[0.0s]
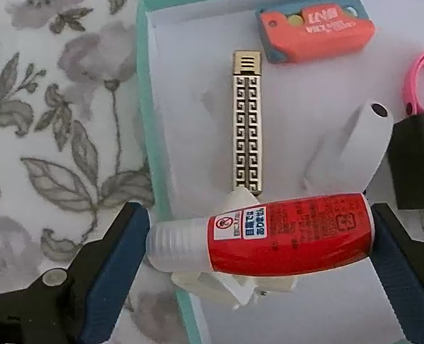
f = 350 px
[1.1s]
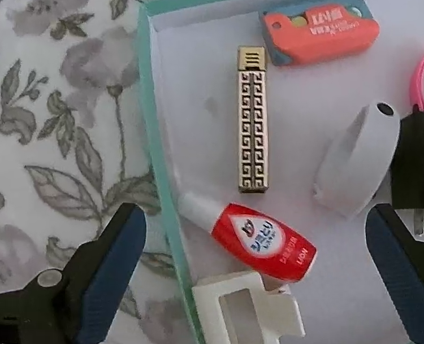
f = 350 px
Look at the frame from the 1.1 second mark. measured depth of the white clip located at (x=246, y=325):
0.17 metres
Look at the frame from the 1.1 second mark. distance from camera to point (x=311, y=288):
0.18 metres
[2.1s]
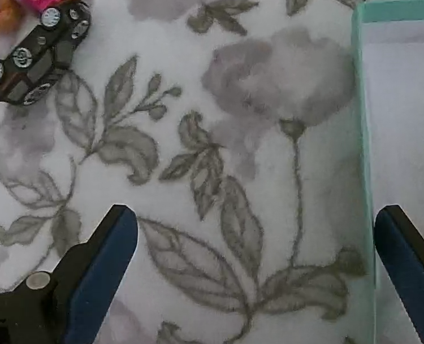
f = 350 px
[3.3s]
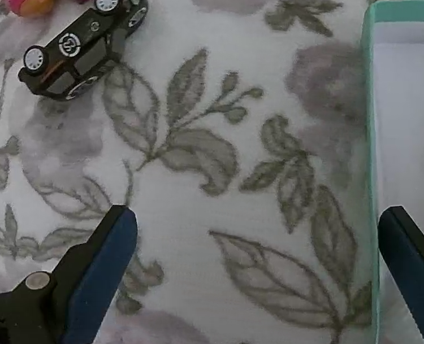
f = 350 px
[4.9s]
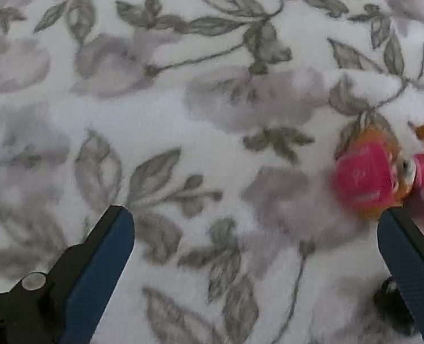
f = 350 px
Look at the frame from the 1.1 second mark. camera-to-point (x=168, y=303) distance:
0.19 metres
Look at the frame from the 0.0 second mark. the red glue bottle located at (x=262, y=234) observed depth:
0.11 metres
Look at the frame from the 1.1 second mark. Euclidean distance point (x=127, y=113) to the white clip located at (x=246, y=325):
0.14 metres
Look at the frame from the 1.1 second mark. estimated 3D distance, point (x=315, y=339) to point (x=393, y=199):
0.09 metres
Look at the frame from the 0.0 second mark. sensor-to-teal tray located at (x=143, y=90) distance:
0.18 metres
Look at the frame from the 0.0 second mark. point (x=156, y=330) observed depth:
0.19 metres
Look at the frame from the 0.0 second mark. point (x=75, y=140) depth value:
0.21 metres
